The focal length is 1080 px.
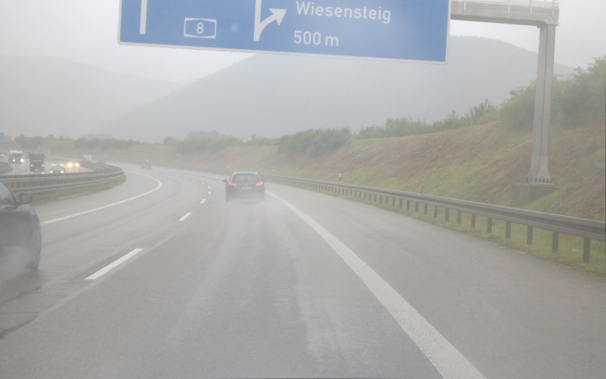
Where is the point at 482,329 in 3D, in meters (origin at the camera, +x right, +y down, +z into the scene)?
(6.03, 4.76, 35.99)

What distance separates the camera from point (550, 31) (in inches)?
1403

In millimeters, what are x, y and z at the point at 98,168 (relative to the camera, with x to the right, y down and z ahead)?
(-6715, -557, 35842)

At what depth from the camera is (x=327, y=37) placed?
36007mm

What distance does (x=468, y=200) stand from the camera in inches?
1427

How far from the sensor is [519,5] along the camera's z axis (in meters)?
35.8

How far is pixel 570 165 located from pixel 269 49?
1227 centimetres

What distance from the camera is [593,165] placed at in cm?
3751

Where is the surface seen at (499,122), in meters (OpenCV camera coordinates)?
(6.63, -2.11, 36.18)

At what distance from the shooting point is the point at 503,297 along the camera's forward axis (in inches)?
1421

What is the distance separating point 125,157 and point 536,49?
1409 cm

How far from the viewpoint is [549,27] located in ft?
117

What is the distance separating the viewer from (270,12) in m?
35.9

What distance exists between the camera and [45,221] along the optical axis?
35.6 m

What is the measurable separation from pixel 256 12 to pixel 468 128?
26.6ft

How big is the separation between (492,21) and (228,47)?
882cm

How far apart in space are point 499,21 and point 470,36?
42.2 inches

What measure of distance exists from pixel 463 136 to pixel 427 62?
2.76m
